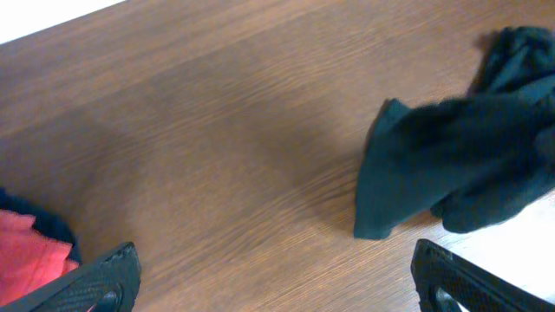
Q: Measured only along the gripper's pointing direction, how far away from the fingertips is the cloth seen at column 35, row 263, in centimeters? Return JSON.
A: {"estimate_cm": 10.6}
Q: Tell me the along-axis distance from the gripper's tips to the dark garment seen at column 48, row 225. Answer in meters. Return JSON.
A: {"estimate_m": 0.180}
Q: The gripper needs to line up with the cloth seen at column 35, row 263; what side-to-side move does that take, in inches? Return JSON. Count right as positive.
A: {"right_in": -8.3}
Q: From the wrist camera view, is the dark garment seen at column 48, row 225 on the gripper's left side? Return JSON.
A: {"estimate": true}
